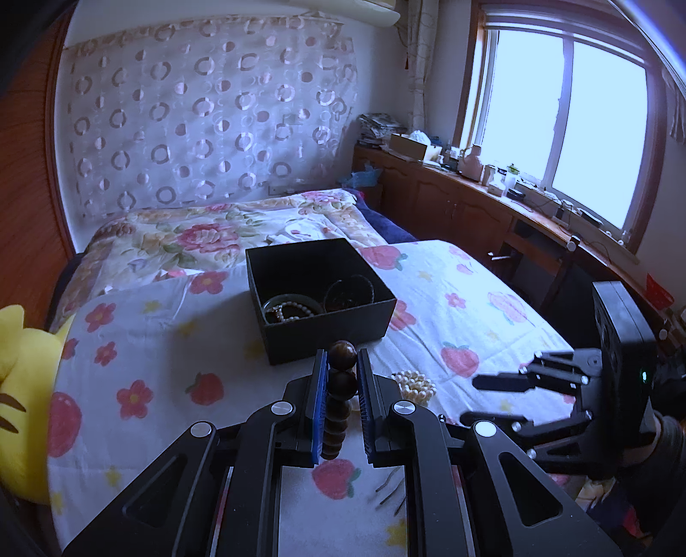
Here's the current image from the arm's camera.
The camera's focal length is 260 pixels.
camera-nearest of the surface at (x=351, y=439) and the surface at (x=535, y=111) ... the surface at (x=351, y=439)
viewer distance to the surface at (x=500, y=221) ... 46.7 inches
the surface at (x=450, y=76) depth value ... 56.2 inches
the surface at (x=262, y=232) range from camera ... 40.0 inches
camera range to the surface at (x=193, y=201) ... 66.8 inches
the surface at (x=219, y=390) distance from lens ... 8.2 inches
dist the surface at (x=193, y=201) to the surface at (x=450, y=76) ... 88.4 inches
